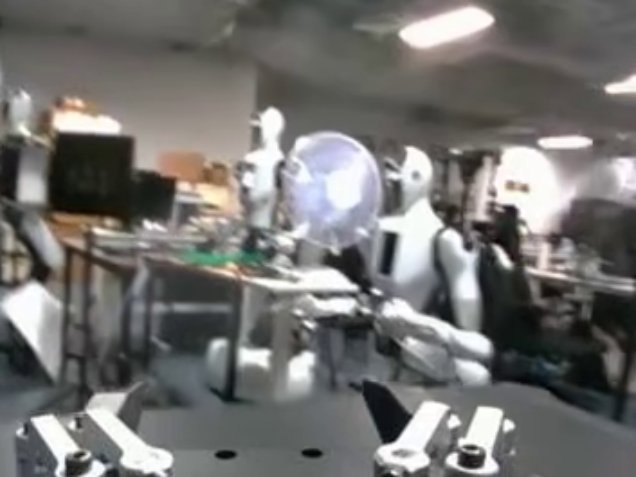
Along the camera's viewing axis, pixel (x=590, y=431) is 0.74 metres out.
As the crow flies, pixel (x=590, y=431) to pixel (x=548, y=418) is 0.05 metres.
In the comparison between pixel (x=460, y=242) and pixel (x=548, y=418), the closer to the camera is pixel (x=548, y=418).
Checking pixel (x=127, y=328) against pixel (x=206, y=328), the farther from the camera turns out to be pixel (x=206, y=328).
